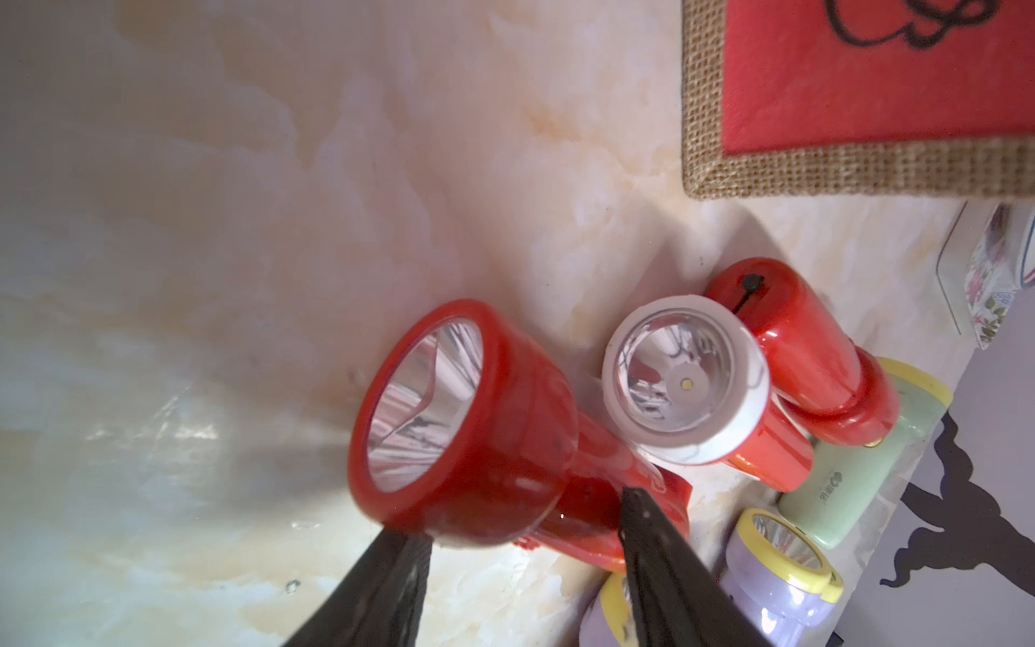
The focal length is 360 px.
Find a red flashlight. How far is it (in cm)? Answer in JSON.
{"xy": [483, 463], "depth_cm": 6.4}
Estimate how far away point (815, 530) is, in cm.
23.2
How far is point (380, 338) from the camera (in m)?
0.091
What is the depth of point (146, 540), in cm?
7.8
